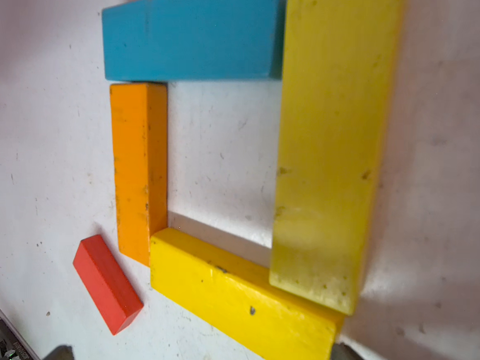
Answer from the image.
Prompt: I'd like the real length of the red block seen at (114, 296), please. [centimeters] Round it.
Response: About 6 centimeters

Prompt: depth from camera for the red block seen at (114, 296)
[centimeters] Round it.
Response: About 18 centimeters

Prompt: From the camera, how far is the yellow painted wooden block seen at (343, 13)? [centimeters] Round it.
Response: About 8 centimeters

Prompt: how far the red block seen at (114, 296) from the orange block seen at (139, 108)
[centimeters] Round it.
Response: About 11 centimeters

